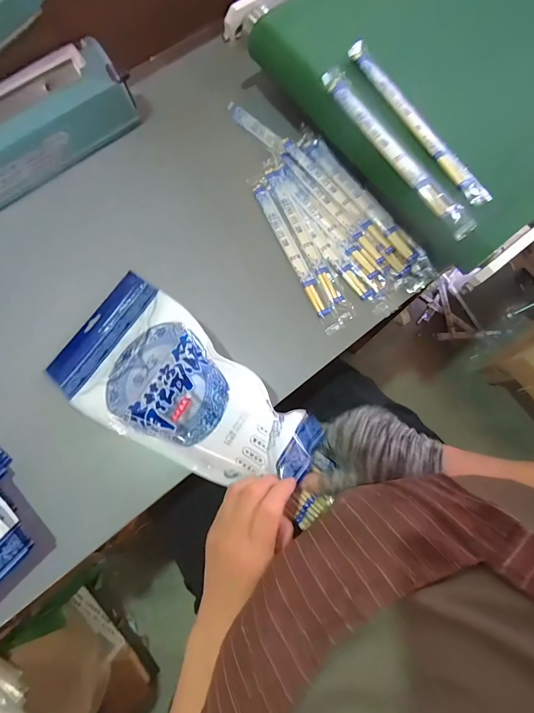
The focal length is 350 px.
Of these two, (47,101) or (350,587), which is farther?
(47,101)

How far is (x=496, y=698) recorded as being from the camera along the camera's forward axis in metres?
0.15

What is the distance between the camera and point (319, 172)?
421 millimetres

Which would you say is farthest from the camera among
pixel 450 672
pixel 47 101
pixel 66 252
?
pixel 66 252

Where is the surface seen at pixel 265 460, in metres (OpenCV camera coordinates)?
(-0.001, 0.099, 0.328)

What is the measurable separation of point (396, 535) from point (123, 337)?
0.32 m

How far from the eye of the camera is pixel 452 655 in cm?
16.8

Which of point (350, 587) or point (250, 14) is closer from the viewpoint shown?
point (350, 587)

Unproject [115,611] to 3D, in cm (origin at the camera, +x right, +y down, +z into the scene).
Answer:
(-37.4, 63.1, 85.5)

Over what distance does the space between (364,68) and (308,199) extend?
14.2cm

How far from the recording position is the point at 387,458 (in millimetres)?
311

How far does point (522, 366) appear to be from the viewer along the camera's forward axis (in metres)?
0.82

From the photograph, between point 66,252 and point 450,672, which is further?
point 66,252

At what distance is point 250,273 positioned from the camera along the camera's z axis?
0.60m

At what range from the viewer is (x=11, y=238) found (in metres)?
0.46

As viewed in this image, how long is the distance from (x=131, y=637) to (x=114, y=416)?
2.583ft

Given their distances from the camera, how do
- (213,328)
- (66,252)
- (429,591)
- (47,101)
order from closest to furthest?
(429,591) → (47,101) → (66,252) → (213,328)

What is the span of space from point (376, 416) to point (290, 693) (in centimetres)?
21.8

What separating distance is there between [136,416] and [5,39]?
406mm

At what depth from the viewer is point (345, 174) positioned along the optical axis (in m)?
0.42

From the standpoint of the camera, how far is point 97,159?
0.49m

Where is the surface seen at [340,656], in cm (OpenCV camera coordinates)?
(4.0, 16.1, 18.6)

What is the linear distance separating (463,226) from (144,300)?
0.34 m
